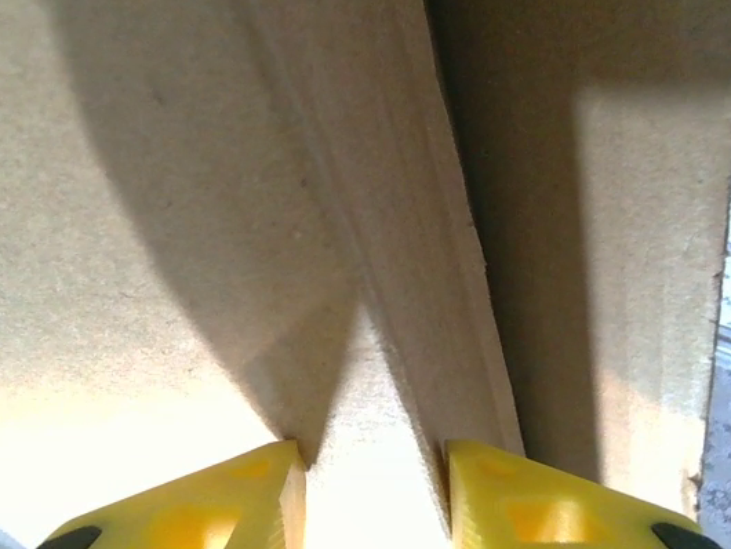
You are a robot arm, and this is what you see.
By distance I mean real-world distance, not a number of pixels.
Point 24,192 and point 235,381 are 3.8 cm apart.
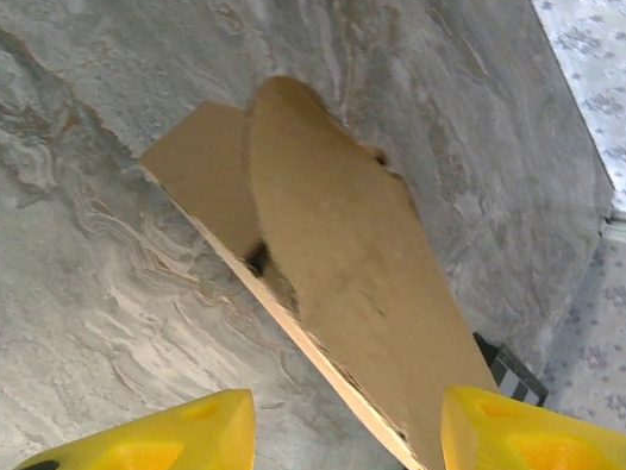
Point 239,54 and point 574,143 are 52.6 cm apart.
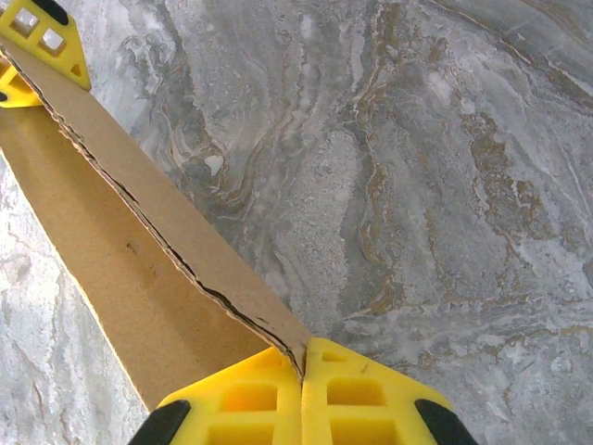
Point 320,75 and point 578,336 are 30.2 cm apart.
